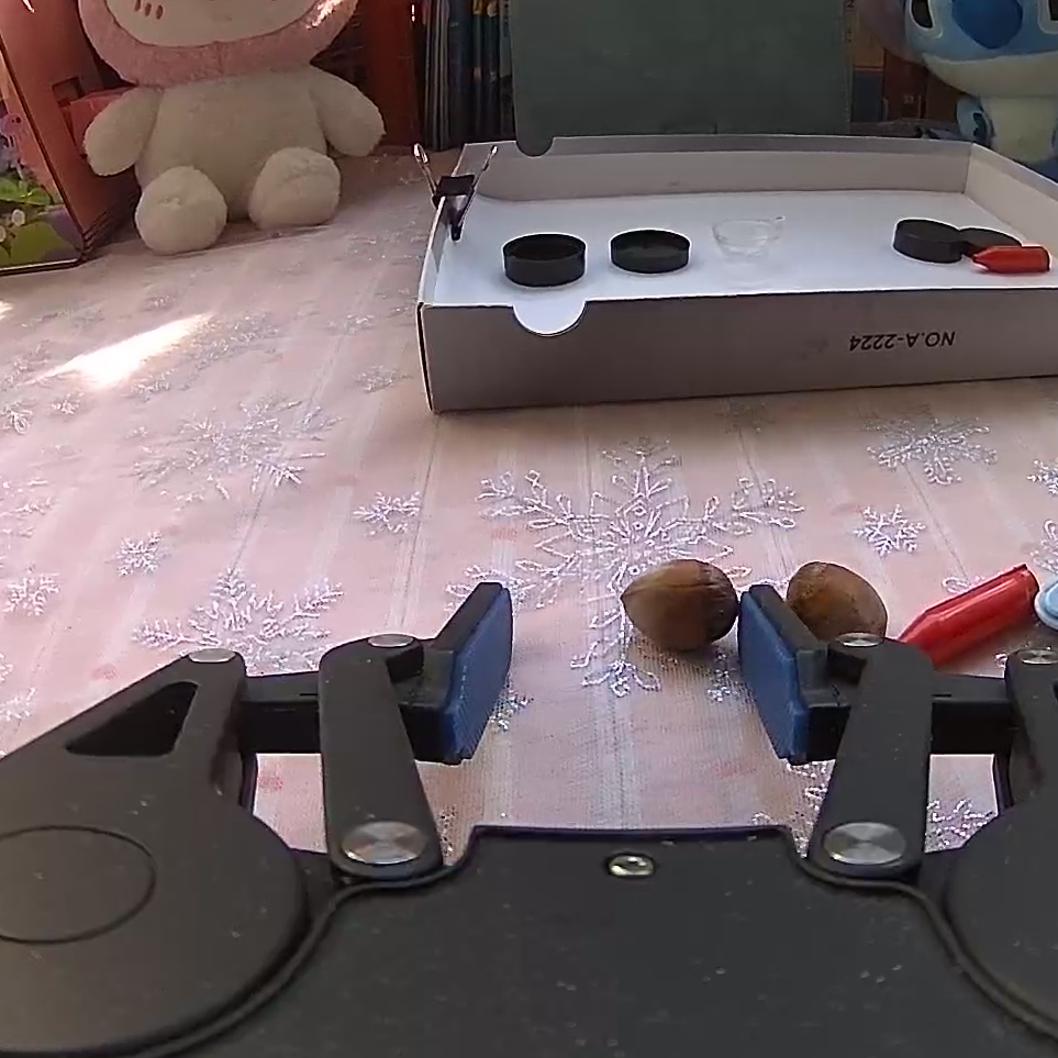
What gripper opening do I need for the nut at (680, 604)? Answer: 0.8 inches.
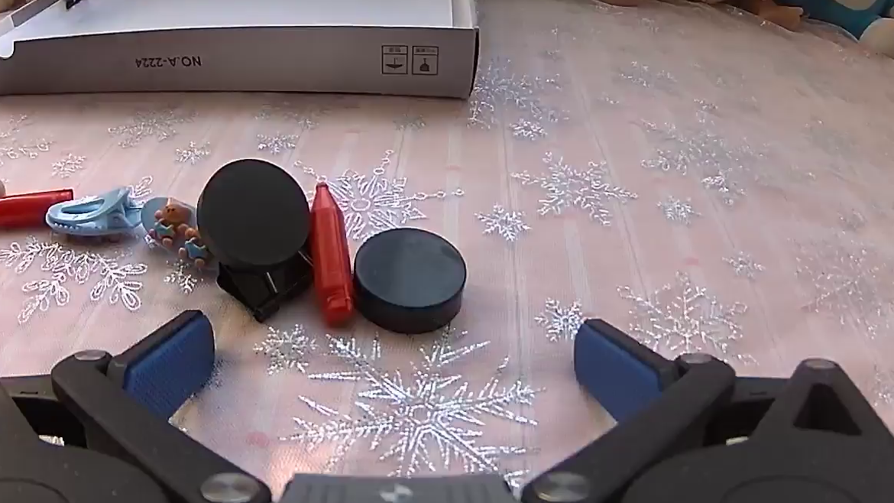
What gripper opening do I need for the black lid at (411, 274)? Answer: 1.2 inches.
